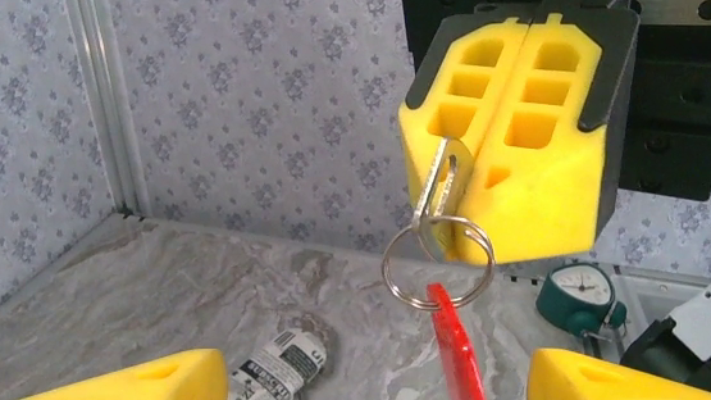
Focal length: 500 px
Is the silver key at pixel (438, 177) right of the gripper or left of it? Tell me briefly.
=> right
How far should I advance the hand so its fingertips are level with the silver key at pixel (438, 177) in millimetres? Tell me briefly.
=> 28 mm.
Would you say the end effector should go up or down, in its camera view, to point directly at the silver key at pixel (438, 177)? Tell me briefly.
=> Move up in the image.
